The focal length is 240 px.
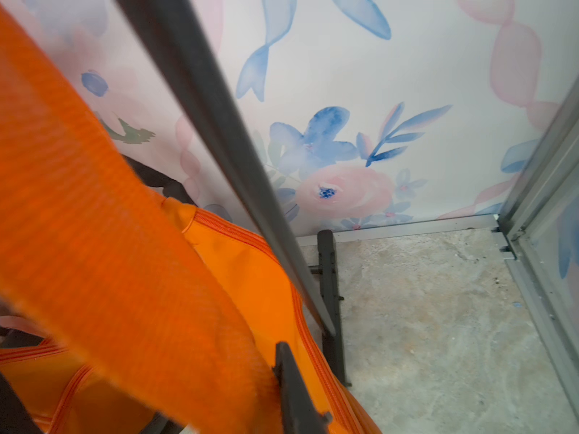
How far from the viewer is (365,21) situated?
21.8 centimetres

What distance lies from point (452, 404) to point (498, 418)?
1.54 inches

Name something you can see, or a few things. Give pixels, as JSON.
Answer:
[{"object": "blurred orange strap", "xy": [94, 233]}]

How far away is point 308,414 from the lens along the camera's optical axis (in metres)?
0.06

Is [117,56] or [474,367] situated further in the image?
[474,367]

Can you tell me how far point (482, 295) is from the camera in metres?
0.34

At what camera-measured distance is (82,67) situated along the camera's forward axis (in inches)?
9.74

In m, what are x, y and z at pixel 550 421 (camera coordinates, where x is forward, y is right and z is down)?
(0.269, 0.260, 0.191)

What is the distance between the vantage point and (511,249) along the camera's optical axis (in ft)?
1.21

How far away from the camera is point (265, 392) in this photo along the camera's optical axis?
0.07 metres

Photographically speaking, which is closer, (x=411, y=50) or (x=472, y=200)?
(x=411, y=50)

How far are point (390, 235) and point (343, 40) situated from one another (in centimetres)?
28.6

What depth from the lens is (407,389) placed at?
309 millimetres

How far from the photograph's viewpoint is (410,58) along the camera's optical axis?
0.24m

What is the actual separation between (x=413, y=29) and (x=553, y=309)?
0.36m

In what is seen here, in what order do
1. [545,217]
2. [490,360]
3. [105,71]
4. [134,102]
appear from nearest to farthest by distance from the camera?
[105,71], [134,102], [490,360], [545,217]

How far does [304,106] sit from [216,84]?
0.739 feet

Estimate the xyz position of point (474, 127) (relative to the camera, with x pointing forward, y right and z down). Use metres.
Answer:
(0.293, 0.206, -0.094)
